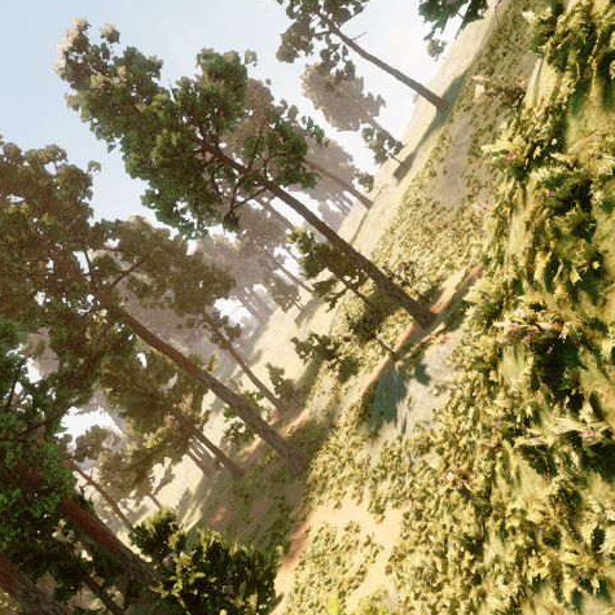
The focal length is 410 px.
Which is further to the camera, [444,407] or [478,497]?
[444,407]

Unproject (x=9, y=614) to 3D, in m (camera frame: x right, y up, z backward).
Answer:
(-27.17, -27.96, -35.40)

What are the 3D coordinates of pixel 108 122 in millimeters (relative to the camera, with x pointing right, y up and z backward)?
(-10961, 10147, -21554)

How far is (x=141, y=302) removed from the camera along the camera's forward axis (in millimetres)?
37401

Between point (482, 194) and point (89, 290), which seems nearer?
point (89, 290)

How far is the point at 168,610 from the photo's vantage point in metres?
14.2

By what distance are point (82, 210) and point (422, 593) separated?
31661 mm

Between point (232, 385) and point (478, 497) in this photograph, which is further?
point (232, 385)

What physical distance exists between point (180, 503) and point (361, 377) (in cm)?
4701

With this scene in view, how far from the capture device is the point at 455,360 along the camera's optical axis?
48.9 ft

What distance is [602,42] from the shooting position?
4.24 meters

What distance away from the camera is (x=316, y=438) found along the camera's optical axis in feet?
90.5

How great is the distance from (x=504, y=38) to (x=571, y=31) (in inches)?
1136

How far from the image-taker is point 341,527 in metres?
16.6

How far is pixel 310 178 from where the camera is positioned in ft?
62.8

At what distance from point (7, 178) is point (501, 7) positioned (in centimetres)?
4158

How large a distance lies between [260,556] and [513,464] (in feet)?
26.5

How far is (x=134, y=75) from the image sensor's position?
2003 cm

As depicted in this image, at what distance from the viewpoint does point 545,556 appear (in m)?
6.77

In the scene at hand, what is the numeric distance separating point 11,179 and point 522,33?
33878 mm

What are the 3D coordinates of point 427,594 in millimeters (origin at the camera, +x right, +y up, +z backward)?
(2772, -6763, -10184)

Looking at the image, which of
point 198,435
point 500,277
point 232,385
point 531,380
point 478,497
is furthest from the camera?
point 232,385

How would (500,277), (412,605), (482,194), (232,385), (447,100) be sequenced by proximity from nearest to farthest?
1. (500,277)
2. (412,605)
3. (482,194)
4. (447,100)
5. (232,385)
